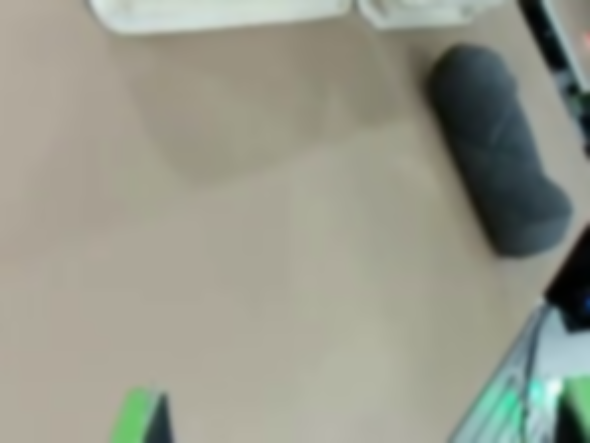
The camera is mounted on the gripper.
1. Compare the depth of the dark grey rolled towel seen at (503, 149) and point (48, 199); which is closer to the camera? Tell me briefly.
Going with point (48, 199).
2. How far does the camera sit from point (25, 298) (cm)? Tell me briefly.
I'd estimate 27.2 cm.
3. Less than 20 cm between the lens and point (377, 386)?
no
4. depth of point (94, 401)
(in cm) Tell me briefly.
Point (94, 401) sits about 27.9 cm away.
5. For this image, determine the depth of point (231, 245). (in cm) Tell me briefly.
37.8 cm.
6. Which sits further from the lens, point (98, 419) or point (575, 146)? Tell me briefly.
Probably point (575, 146).
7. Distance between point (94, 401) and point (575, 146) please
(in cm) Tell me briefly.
95.3 cm
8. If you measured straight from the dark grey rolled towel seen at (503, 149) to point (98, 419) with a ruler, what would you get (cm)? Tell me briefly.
I get 45.4 cm.
